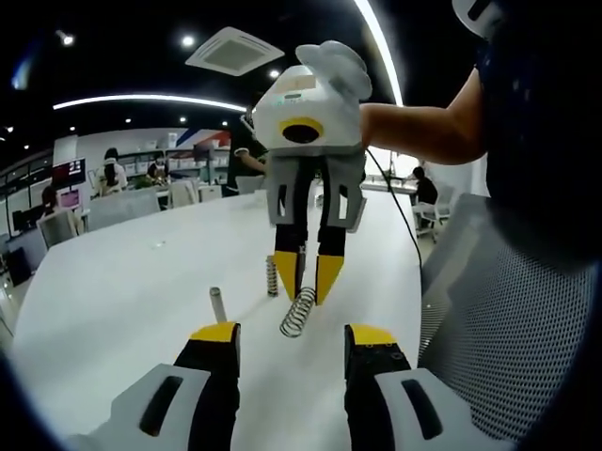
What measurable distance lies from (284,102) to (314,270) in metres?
0.285

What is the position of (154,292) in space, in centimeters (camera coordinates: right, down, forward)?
(-22.8, 9.5, 24.7)

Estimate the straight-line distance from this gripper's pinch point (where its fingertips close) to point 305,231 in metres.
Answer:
0.081

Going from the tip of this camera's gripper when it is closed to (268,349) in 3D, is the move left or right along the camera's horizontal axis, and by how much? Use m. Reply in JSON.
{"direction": "left", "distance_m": 0.033}

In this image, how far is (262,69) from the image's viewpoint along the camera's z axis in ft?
8.273

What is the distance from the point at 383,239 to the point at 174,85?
396.2cm

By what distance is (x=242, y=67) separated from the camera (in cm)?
191.7

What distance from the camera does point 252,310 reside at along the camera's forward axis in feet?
0.773

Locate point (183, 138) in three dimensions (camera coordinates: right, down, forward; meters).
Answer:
(-2.686, -2.240, 3.758)

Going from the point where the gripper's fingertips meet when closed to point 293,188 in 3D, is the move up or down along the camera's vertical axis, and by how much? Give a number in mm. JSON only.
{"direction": "up", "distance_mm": 96}

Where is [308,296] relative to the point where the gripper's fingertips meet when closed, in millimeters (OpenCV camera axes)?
(6, -5, 48)

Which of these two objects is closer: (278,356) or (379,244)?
(278,356)

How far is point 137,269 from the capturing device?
31.3 cm

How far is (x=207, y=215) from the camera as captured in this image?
2.555 feet

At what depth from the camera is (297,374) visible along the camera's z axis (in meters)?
0.147

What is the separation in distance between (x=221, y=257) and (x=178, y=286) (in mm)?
125

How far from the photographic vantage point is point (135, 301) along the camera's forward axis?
0.712ft

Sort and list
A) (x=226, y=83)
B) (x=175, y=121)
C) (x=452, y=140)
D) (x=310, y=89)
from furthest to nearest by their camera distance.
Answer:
(x=175, y=121)
(x=226, y=83)
(x=452, y=140)
(x=310, y=89)

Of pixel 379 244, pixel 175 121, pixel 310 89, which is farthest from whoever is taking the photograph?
pixel 175 121

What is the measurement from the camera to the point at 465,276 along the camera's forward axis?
0.606 ft

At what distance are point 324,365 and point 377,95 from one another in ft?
14.770

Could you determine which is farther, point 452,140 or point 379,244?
point 379,244

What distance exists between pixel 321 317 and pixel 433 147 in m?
0.283

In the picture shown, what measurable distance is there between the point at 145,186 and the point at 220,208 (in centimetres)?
350.3

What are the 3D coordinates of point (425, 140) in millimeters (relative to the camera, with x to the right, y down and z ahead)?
(180, -131, 215)

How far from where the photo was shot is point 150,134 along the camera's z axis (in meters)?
3.118

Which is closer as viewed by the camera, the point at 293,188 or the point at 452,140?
the point at 293,188
